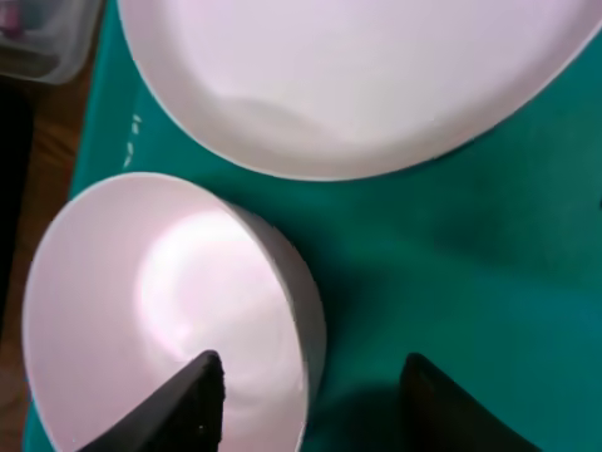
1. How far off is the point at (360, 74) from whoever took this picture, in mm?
151 mm, roughly.
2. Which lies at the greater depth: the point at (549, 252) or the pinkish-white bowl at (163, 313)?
I'd go with the pinkish-white bowl at (163, 313).
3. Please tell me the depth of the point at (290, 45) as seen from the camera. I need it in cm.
About 16.2 cm from the camera.
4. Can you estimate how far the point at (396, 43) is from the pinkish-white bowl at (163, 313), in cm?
Roughly 15.0 cm in a straight line.
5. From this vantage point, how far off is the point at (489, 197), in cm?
About 13.7 cm from the camera.
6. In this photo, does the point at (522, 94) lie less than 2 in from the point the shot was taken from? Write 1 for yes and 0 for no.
0
